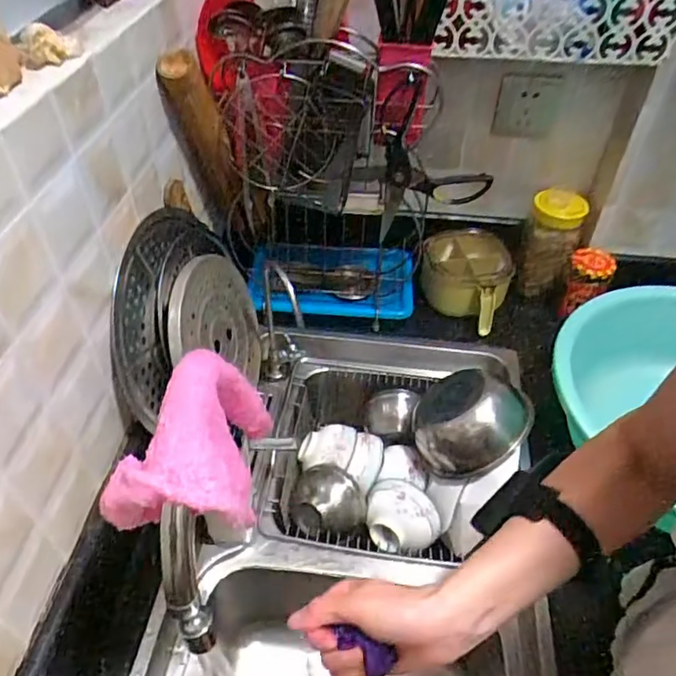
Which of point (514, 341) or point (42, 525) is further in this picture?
point (514, 341)

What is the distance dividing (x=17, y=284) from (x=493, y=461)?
571 millimetres

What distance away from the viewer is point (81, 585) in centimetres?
56.2

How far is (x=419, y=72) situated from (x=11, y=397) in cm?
54.2

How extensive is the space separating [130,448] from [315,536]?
0.27 m

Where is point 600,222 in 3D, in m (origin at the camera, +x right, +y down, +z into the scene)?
(0.397, -0.176, 0.852)

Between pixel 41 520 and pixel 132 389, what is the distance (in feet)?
0.55

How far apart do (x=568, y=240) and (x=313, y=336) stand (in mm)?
428

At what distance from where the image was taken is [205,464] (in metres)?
0.36

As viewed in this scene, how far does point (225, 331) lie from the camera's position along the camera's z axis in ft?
2.48

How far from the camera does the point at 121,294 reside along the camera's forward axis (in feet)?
1.93

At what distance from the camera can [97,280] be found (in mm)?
543

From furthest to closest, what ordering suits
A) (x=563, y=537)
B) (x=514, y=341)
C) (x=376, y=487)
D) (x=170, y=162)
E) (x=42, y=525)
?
(x=514, y=341), (x=376, y=487), (x=170, y=162), (x=42, y=525), (x=563, y=537)

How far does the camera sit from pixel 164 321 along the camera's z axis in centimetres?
64.2

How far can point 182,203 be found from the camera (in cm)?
68.4

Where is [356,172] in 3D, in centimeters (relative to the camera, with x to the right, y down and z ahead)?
(2.4, -21.7, 73.9)

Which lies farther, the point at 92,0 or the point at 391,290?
the point at 391,290

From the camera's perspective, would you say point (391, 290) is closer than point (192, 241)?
No

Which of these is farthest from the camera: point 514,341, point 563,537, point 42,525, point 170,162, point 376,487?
point 514,341

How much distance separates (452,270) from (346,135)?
0.31m

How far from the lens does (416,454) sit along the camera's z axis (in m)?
0.80

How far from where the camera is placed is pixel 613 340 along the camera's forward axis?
2.522 feet

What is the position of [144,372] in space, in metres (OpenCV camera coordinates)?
(-0.214, 0.039, 0.622)
